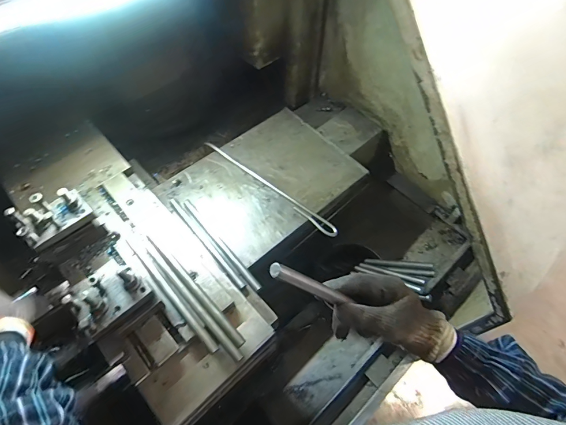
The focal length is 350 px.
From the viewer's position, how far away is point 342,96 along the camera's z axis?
1.044 metres

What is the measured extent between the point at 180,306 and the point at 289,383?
0.390 m

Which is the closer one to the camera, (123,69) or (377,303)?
(377,303)

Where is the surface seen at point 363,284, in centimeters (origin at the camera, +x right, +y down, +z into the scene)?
(9.5, 8.5, 41.4)

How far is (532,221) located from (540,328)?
1558 mm

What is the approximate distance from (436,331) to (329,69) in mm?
819

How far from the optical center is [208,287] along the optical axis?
57.7 centimetres

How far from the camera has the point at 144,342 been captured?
53.3 cm

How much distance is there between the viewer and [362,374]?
79.5 cm

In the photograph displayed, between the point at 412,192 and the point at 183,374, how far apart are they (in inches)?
30.89

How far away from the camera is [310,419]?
772 mm

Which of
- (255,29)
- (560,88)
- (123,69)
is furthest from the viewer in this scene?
(123,69)

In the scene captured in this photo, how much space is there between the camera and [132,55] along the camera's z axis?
3.291ft

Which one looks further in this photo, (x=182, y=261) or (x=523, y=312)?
(x=523, y=312)

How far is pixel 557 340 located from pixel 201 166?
177.6 centimetres

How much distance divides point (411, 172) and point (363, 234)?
0.233 meters

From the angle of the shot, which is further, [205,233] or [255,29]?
[255,29]

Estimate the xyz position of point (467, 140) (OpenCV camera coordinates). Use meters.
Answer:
(0.182, -0.071, 0.346)

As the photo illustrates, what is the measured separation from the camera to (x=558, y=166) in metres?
0.455

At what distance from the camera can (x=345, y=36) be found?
2.959 ft

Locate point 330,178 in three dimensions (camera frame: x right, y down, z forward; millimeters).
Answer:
(111, -79, 826)

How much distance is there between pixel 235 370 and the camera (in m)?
0.552

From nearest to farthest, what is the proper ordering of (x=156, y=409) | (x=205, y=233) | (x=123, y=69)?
(x=156, y=409) → (x=205, y=233) → (x=123, y=69)
